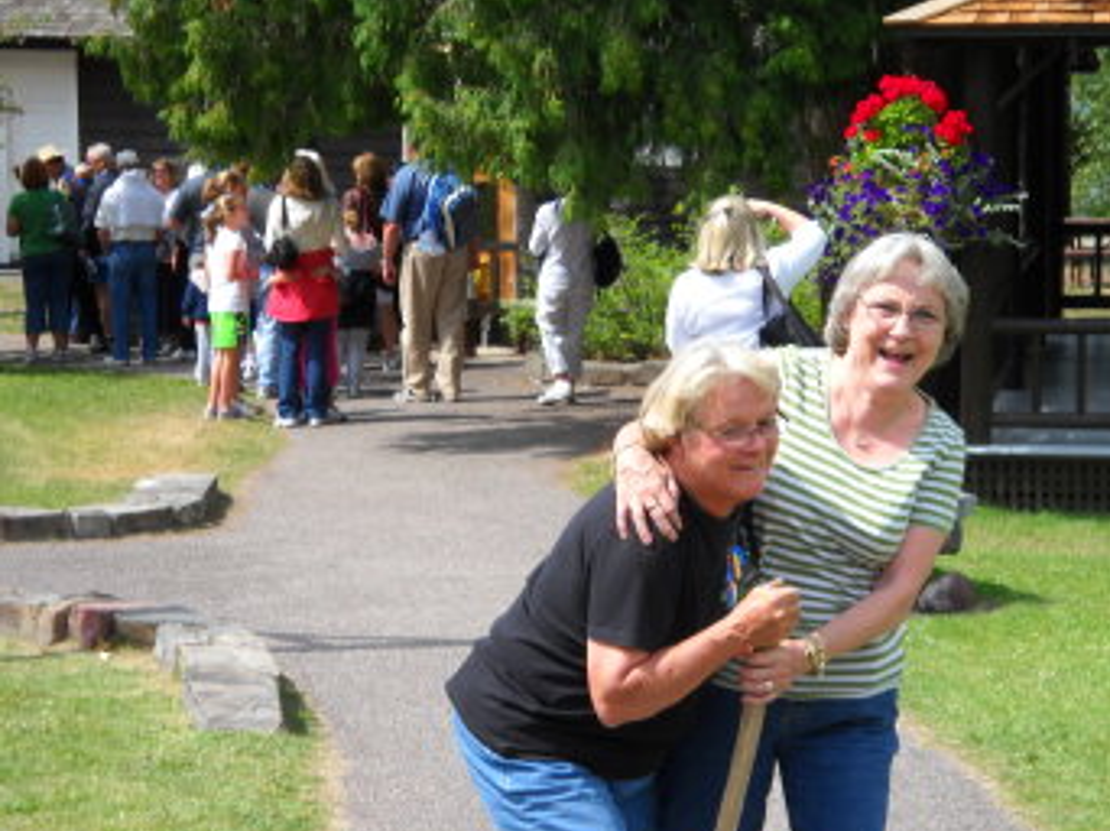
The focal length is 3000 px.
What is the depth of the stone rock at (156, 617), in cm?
1178.1
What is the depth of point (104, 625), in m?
11.781
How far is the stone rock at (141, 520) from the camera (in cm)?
1552.3
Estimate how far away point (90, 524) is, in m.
15.336
